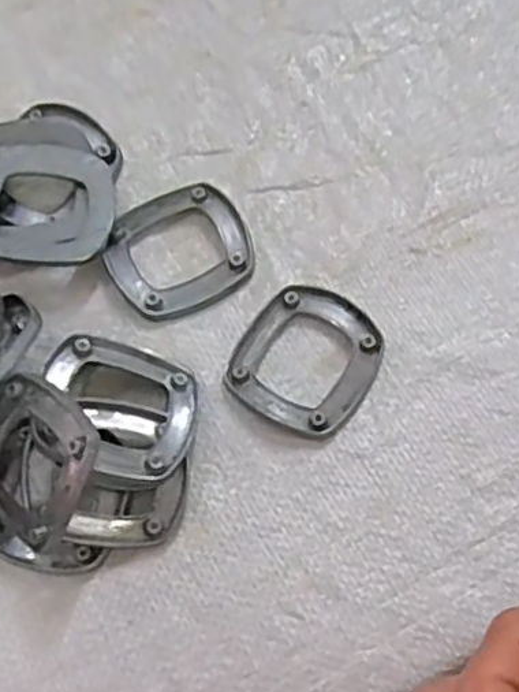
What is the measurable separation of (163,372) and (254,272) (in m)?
0.065

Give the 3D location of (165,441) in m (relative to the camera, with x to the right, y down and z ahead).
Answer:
(-0.037, 0.038, 0.322)

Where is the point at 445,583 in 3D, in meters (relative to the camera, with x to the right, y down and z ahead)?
(0.072, 0.092, 0.304)

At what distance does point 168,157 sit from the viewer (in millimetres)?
399

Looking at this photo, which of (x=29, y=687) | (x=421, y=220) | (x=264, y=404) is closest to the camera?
(x=29, y=687)

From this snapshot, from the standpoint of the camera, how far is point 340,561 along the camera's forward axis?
0.310 m

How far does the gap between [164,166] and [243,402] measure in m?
0.125

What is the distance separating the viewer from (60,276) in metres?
0.375

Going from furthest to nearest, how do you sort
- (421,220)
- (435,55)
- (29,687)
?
(435,55) → (421,220) → (29,687)

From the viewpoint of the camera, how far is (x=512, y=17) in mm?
421

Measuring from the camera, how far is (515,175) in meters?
0.380

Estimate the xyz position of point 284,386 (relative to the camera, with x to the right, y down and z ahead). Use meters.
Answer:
(0.011, 0.018, 0.345)

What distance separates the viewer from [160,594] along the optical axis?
30.9 centimetres

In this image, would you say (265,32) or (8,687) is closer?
(8,687)

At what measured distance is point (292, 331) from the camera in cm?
35.3

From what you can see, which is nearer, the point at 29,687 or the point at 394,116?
the point at 29,687

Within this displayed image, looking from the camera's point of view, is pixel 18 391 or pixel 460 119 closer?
pixel 18 391

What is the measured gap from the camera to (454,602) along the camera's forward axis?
0.986 ft

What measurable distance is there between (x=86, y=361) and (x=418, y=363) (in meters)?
0.136

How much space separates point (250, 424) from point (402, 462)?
0.211 ft

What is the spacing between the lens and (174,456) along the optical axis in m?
0.318

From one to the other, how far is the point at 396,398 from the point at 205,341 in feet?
0.279

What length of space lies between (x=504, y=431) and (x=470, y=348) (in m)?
0.039
